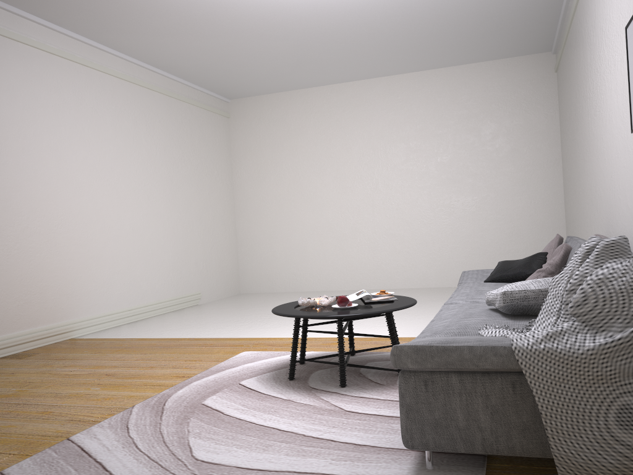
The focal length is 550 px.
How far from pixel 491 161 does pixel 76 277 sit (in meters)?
5.58

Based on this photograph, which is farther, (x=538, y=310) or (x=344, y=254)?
(x=344, y=254)

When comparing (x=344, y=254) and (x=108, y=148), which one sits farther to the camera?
(x=344, y=254)

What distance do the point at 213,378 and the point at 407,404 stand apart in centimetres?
194

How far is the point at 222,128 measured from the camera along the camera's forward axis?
348 inches

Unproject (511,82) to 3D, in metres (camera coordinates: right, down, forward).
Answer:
(2.44, -2.20, 7.74)

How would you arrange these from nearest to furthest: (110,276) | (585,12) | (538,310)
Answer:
1. (538,310)
2. (585,12)
3. (110,276)

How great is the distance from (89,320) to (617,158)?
17.1 ft

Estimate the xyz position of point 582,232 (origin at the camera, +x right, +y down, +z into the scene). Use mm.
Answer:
(2615, -56, 5878)

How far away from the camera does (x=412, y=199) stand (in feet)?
26.9

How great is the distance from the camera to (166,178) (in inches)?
288

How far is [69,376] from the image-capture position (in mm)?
3943

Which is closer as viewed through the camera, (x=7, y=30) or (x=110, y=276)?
(x=7, y=30)

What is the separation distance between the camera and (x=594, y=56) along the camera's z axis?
4430mm

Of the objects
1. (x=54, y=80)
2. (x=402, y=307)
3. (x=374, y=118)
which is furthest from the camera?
(x=374, y=118)

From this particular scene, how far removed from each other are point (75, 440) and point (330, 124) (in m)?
6.66

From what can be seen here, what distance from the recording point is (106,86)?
6310 mm

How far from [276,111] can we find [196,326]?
13.9ft

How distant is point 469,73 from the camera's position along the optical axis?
25.9ft

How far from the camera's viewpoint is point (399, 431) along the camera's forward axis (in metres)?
2.44

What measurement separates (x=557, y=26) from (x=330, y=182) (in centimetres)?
379

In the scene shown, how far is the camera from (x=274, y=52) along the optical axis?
6875mm

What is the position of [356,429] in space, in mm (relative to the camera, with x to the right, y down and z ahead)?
(85, 871, 2492)
